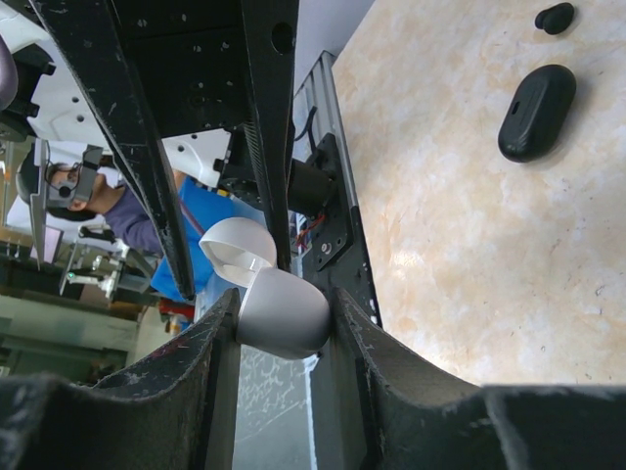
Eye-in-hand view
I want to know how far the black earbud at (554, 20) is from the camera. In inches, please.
11.8in

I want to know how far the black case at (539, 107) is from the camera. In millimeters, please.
275mm

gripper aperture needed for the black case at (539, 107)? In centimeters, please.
3.6cm

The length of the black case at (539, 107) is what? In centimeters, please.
6.5cm

